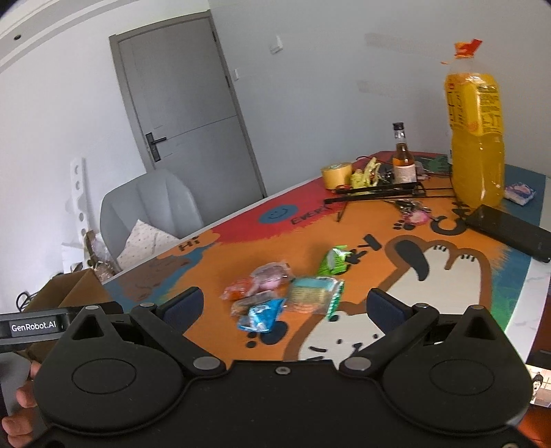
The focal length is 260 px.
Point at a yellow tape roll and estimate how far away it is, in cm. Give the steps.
Location: (335, 174)
Endpoints: (323, 179), (352, 171)
Apparent size = sqrt((352 - 323)**2 + (179 - 171)**2) = 30 px
Actual size ~ 7.3 cm
Distance = focal length * actual size / apparent size = 260 * 7.3 / 30 = 63.3 cm
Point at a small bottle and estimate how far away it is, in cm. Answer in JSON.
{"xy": [402, 159], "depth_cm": 50.8}
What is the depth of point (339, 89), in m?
0.97
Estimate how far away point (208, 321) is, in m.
0.32
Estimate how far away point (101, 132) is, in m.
1.46
